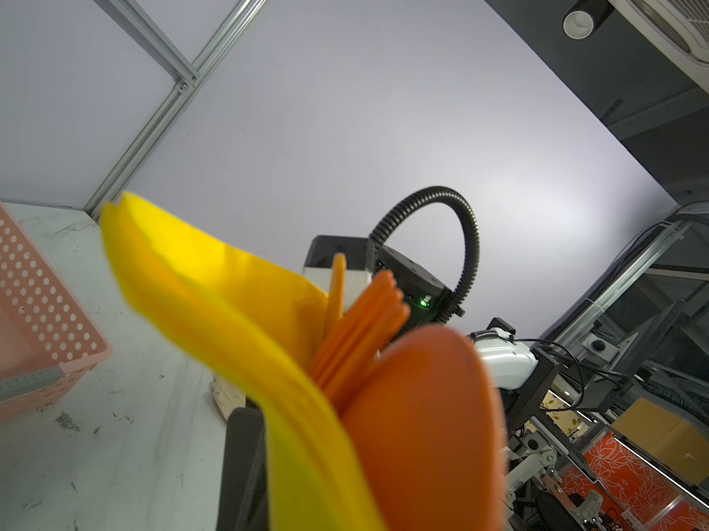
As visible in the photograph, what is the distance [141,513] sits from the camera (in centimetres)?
31.3

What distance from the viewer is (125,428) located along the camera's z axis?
0.36m

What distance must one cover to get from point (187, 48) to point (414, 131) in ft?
1.75

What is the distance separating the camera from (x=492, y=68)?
70.0 cm

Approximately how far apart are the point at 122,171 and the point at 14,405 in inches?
23.02

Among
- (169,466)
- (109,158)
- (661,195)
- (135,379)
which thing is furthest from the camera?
(661,195)

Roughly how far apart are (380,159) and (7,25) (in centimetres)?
64.2

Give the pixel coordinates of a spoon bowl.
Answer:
[422,414]

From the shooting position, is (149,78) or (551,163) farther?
(551,163)

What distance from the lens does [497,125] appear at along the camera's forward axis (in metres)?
0.71

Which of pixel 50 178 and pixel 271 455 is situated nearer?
pixel 271 455

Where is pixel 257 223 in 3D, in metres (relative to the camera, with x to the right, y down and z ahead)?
(-0.241, -0.098, 0.715)

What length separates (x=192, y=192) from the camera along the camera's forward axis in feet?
2.31

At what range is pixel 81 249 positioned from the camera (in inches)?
21.08

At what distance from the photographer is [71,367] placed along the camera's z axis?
27.6cm

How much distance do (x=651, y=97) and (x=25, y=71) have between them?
3.14m

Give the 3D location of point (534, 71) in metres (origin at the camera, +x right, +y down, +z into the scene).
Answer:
(0.394, -0.404, 0.703)

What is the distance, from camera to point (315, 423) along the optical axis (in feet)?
0.20
